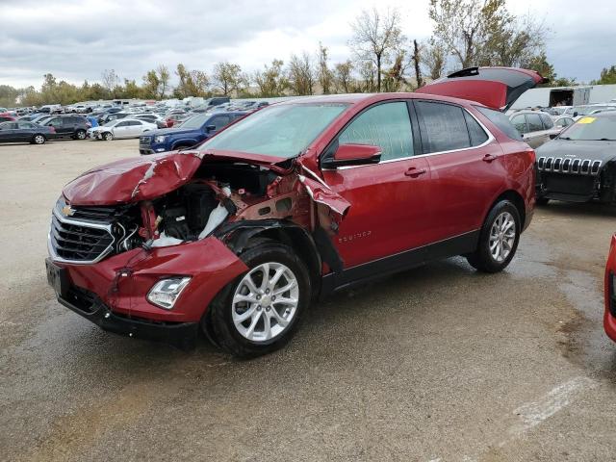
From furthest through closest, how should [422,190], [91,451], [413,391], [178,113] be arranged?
[178,113] → [422,190] → [413,391] → [91,451]

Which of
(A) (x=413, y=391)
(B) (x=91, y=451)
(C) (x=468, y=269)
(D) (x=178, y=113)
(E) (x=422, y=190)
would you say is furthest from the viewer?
(D) (x=178, y=113)

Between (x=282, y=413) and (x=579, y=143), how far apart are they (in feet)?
26.0

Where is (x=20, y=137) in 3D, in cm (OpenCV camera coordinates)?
(-1581, -516, 2886)

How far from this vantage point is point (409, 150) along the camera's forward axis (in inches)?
174

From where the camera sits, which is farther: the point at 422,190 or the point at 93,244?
the point at 422,190

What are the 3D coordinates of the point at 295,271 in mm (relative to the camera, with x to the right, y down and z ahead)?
(-89, 282, 3611)

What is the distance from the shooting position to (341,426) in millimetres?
2850

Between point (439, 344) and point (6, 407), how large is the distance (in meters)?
2.85

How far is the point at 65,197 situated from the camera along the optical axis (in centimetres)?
365

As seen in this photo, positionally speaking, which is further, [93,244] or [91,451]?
[93,244]

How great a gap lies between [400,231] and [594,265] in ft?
9.40

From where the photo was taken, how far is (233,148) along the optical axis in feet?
14.1

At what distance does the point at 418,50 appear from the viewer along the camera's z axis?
133ft

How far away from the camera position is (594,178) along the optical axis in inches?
315

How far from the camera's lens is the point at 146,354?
3.72 m

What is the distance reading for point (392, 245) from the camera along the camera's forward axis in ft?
14.0

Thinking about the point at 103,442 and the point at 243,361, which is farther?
the point at 243,361

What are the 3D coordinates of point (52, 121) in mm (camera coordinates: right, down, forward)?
(-15261, -6524, 31328)

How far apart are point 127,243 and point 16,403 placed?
1.15 m

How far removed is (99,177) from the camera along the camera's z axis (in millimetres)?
3553

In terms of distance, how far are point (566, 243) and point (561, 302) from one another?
2.44m

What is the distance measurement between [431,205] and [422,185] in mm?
228
